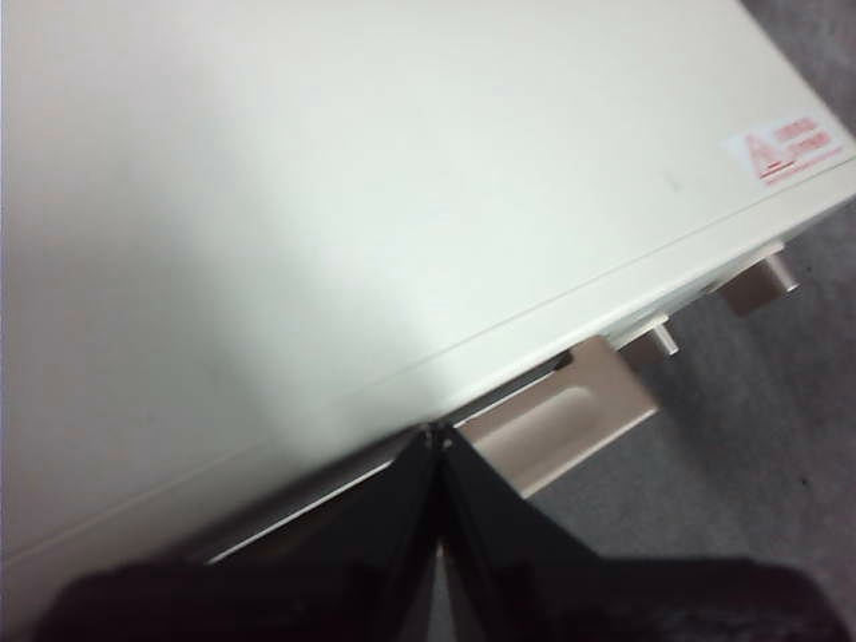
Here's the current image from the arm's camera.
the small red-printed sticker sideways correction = 11.7 centimeters to the right.
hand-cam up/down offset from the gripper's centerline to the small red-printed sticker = 5.2 centimeters up.
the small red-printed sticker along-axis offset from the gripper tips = 11.5 centimeters.
